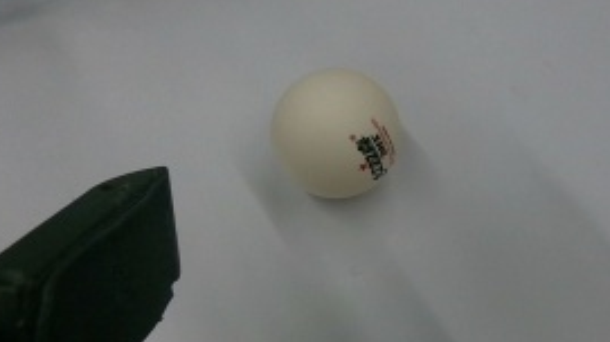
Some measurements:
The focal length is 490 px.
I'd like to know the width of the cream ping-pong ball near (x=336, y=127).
around 37 millimeters
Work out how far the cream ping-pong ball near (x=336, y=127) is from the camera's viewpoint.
around 134 millimeters
